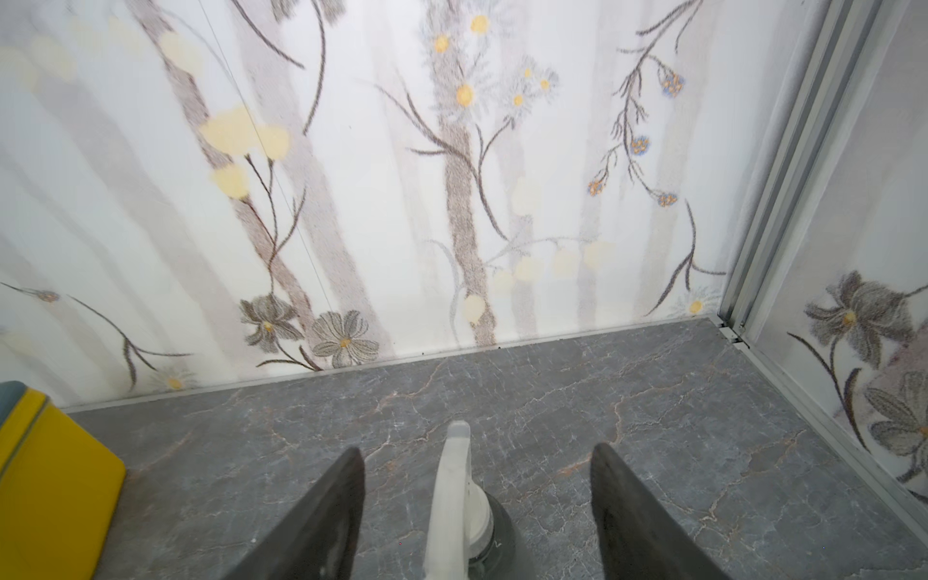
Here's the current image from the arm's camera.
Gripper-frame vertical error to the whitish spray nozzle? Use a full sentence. Looking through the wrist camera, the vertical separation between the gripper's forward line and the whitish spray nozzle is 5.4 centimetres down.
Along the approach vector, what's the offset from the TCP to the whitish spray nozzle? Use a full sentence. Looking down the gripper's axis, the fingertips are behind the whitish spray nozzle by 2.2 centimetres.
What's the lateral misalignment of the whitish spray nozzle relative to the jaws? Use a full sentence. Compared with the fingertips, the whitish spray nozzle sits off to the side by 0.8 centimetres left.
